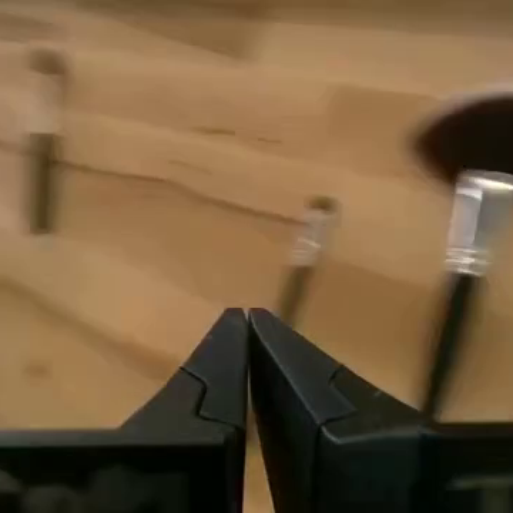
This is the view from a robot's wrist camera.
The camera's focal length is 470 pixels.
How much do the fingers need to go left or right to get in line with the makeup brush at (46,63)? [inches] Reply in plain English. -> Lining my fingers up with the makeup brush at (46,63) takes a sideways move of 5.3 inches left.
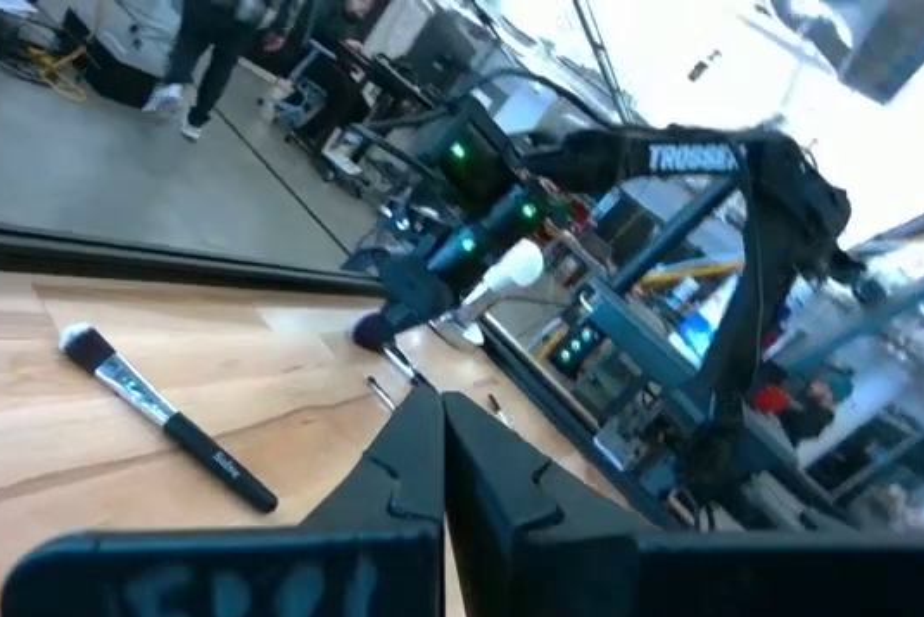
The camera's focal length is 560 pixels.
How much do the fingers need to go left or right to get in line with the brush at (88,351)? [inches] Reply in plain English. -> Lining my fingers up with the brush at (88,351) takes a sideways move of 5.9 inches left.
